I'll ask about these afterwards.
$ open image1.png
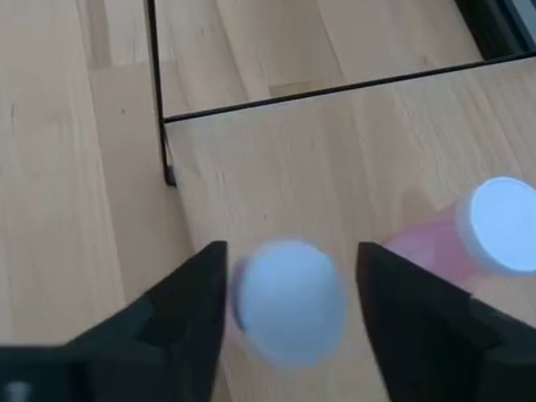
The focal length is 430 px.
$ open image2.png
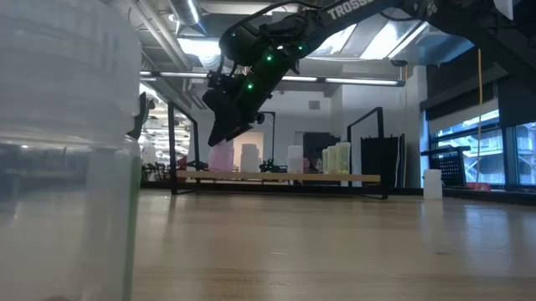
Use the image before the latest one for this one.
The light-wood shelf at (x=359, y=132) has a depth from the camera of 188 millimeters.
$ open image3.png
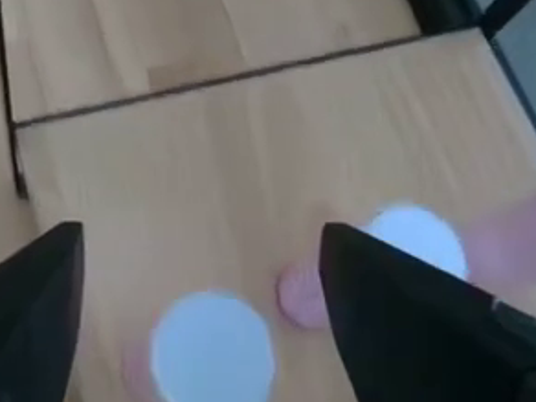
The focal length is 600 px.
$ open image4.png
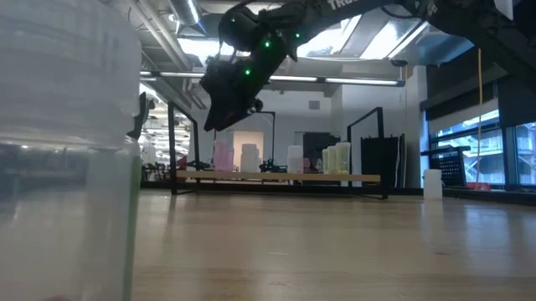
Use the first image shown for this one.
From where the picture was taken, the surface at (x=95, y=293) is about 189 millimeters away.
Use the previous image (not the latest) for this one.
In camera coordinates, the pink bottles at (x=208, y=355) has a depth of 124 millimeters.
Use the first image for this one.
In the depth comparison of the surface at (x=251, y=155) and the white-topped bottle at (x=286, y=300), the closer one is the white-topped bottle at (x=286, y=300).
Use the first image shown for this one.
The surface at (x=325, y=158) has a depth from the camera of 181 millimeters.
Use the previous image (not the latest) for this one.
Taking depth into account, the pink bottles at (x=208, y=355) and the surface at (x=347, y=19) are 225 millimeters apart.
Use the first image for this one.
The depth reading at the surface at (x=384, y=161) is 186 millimeters.
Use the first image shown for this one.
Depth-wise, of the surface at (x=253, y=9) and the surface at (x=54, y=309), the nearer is the surface at (x=54, y=309).
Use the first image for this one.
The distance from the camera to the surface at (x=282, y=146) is 179 millimeters.
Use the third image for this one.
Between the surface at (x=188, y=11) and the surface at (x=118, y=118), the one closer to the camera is the surface at (x=118, y=118).
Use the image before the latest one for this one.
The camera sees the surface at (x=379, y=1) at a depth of 316 millimeters.
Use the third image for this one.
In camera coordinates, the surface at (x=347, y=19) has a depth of 305 millimeters.
